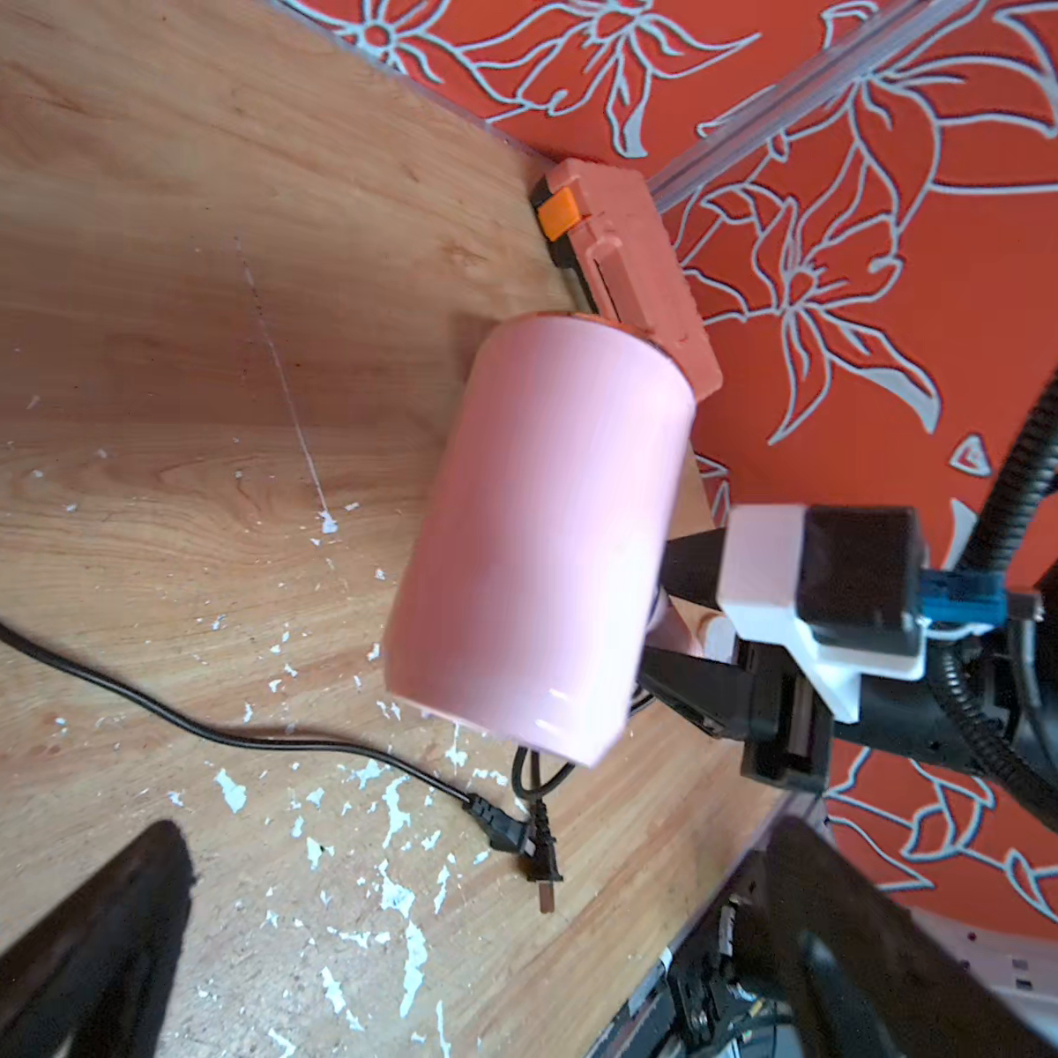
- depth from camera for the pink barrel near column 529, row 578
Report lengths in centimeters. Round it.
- 16 centimeters.
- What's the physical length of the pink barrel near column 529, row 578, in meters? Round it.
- 0.11 meters.
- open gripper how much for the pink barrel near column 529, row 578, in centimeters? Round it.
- 7 centimeters.
